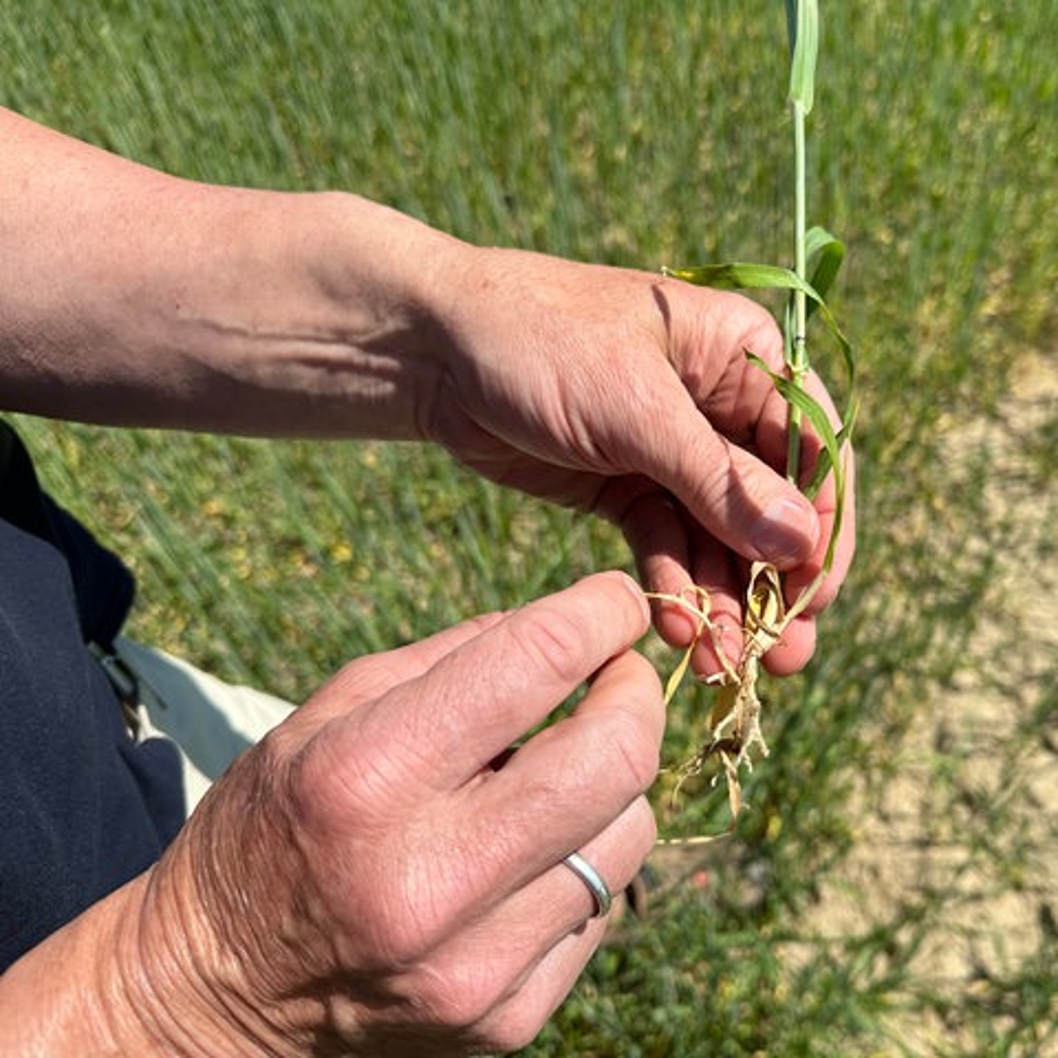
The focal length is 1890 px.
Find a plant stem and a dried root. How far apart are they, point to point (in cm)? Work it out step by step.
Plant stem: pixel (801, 298), depth ≈ 54.2 cm
Dried root: pixel (737, 675), depth ≈ 55.1 cm
Offset across the image ≈ 11.0 cm
Depth offset = 55.1 − 54.2 = 0.9 cm
Straight-line distance = √(offset across the image² + depth offset²) = √(11.0² + 0.9²) = 11.0 cm
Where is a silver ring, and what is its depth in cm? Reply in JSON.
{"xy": [591, 882], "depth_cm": 46.6}
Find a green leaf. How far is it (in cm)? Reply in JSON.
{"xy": [827, 444], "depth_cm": 51.5}
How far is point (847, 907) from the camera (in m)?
0.717
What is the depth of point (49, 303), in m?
0.555
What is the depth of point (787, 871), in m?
0.697
